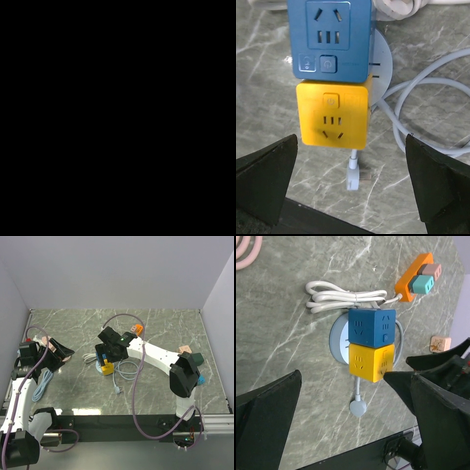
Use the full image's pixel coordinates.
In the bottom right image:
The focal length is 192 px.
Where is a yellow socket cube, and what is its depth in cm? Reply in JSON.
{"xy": [371, 364], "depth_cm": 31.5}
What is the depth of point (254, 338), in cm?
25.0
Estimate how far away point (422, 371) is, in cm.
25.7
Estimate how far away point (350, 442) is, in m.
0.460
